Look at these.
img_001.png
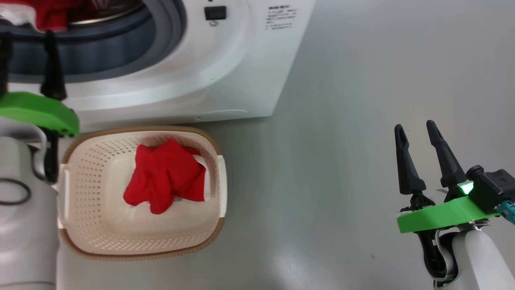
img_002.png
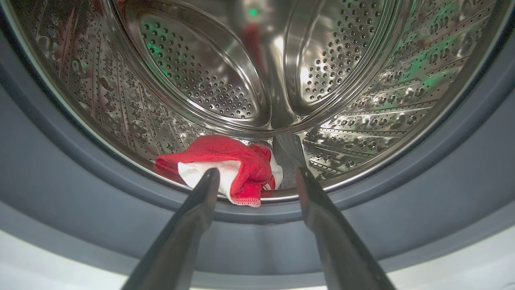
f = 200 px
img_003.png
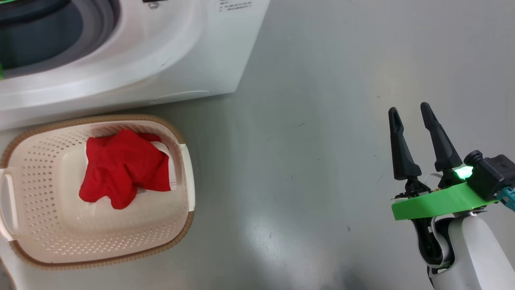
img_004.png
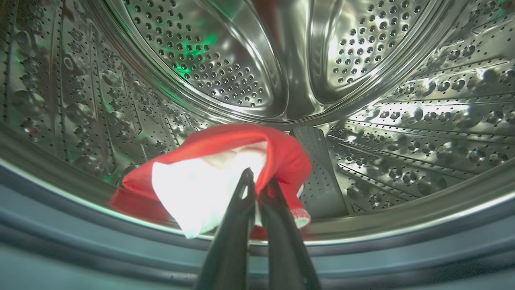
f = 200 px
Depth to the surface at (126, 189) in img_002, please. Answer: 17.1cm
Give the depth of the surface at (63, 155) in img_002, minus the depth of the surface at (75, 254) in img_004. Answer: 3.8cm
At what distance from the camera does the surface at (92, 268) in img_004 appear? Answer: 10.5cm
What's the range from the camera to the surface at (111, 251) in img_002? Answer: 13.4cm
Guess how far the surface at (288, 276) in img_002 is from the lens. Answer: 15.4cm
